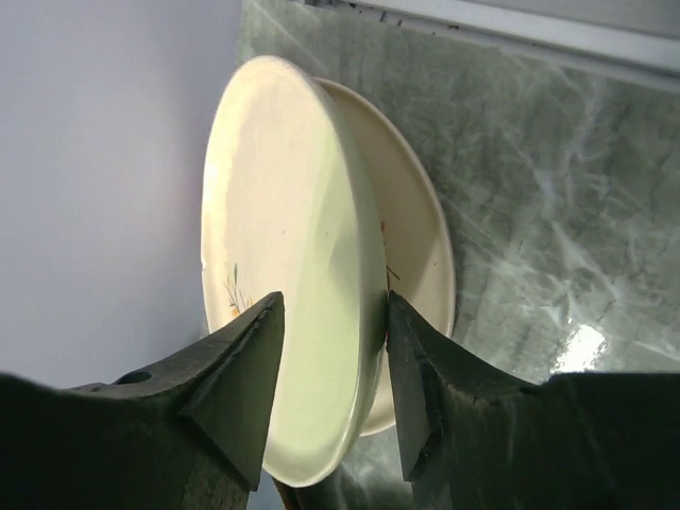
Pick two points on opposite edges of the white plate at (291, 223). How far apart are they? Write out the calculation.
Real size ≈ 20.1 cm
Opposite edges: (281, 59), (307, 485)
Size in the image = √((307 - 281)² + (485 - 59)²) = 427 px
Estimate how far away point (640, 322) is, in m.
0.146
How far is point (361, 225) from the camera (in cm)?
14.7
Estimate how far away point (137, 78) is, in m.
0.244
